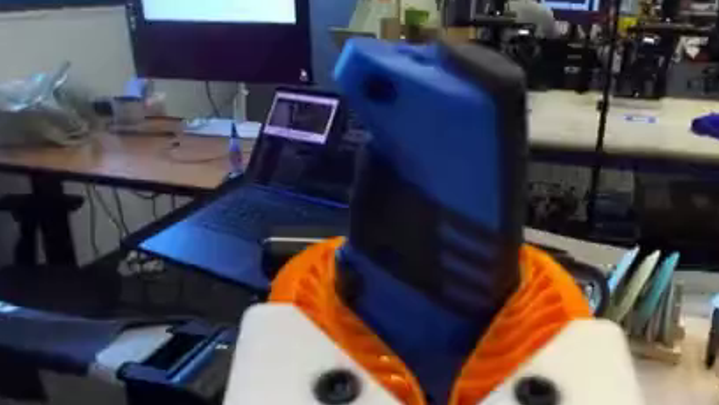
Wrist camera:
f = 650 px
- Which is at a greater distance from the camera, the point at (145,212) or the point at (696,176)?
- It would be the point at (145,212).
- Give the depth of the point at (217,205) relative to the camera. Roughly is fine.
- Estimated at 1.2 metres.
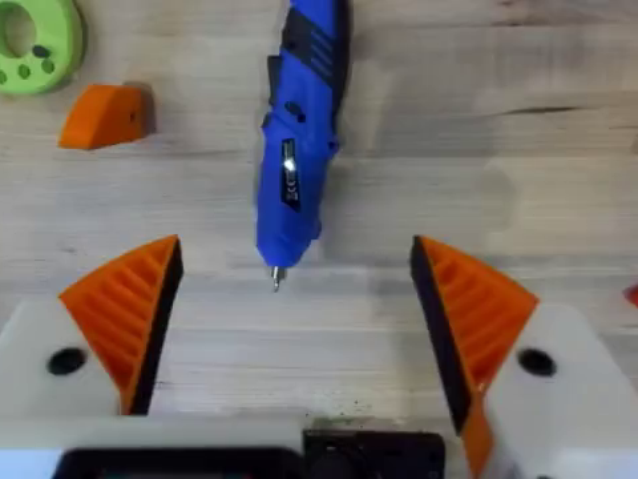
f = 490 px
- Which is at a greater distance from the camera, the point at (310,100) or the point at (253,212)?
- It would be the point at (253,212).
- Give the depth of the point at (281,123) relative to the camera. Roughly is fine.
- Estimated at 0.3 metres.
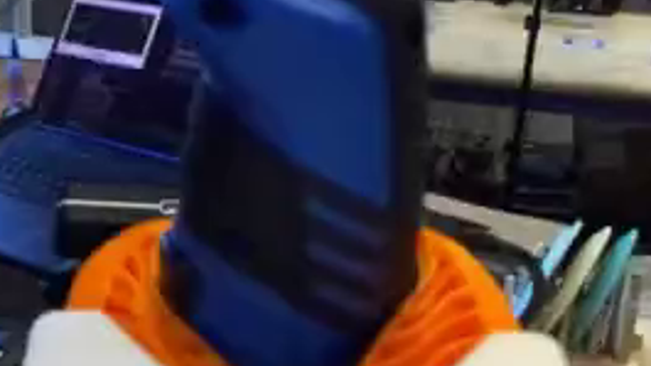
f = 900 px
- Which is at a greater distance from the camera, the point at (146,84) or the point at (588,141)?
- It would be the point at (588,141).
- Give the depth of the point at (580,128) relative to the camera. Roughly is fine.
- Estimated at 3.1 metres.
